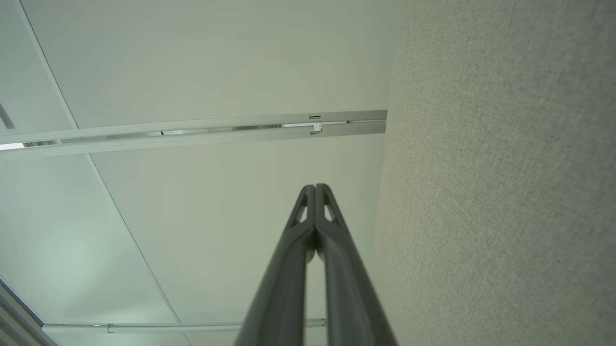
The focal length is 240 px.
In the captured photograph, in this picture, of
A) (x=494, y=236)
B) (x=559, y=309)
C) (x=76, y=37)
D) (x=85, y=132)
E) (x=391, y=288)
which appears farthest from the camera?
(x=85, y=132)

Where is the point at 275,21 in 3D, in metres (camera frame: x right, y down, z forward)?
(-0.066, -0.324, 0.505)

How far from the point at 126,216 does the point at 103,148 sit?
224mm

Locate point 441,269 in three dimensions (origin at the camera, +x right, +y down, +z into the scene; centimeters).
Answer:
(11.8, 8.7, 20.6)

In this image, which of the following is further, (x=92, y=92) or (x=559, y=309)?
(x=92, y=92)

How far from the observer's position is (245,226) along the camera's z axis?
0.75 metres

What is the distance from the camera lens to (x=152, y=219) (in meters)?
0.73

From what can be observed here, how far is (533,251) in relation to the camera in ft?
0.40

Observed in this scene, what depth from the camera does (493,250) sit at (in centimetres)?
14.9

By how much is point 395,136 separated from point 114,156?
0.72 metres

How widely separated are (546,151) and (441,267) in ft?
0.43

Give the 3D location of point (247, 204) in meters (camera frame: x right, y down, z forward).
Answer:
(-0.179, 0.099, 0.713)

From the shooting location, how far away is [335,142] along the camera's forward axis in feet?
2.16

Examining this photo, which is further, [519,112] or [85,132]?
[85,132]

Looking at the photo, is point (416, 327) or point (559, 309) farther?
point (416, 327)

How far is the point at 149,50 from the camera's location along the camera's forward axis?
51.4 cm

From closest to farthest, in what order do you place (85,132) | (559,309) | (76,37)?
(559,309), (76,37), (85,132)

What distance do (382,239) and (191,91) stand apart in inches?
20.80

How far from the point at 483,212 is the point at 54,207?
106.1 centimetres

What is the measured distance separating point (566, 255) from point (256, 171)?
61.7cm

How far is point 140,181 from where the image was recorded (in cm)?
66.6

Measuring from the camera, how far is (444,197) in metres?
0.20

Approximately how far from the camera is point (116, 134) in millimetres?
606
